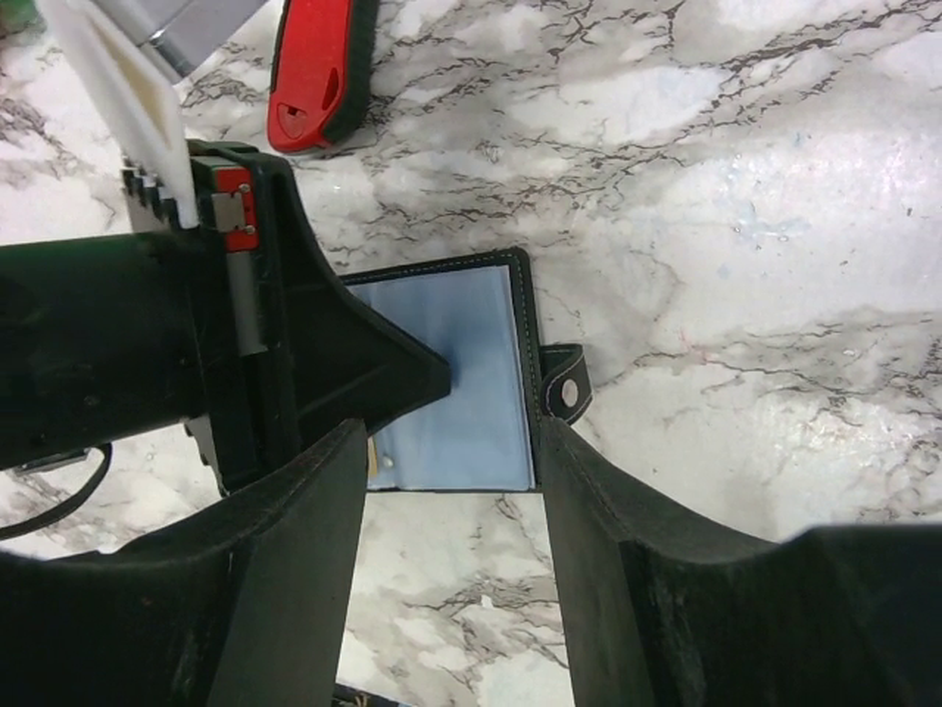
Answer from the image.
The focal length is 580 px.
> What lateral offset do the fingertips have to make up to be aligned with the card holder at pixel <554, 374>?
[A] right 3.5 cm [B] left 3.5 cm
A
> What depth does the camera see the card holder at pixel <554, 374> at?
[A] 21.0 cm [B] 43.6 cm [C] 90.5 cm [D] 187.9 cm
A
